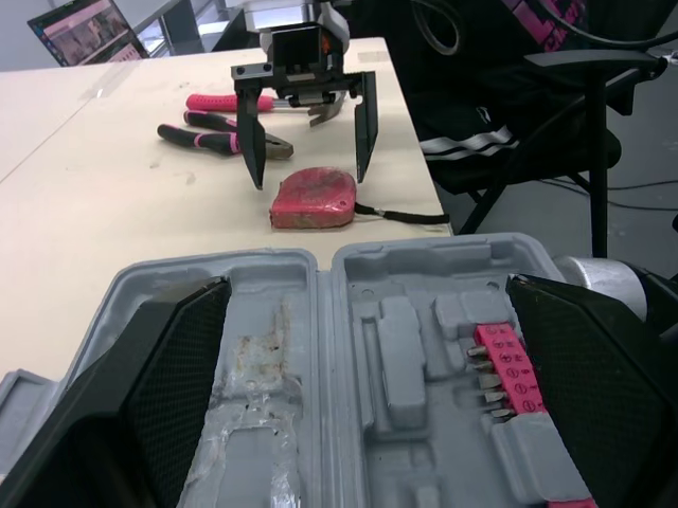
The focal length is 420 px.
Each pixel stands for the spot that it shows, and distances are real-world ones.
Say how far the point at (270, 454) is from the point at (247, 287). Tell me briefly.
Roughly 104 mm in a straight line.
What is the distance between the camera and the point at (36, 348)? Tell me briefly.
Roughly 236 mm from the viewpoint.
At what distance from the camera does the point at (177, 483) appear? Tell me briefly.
The point at (177, 483) sits about 70 mm away.
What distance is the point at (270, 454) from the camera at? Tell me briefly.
167 mm.
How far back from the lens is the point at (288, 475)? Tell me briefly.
Depth: 160 mm.
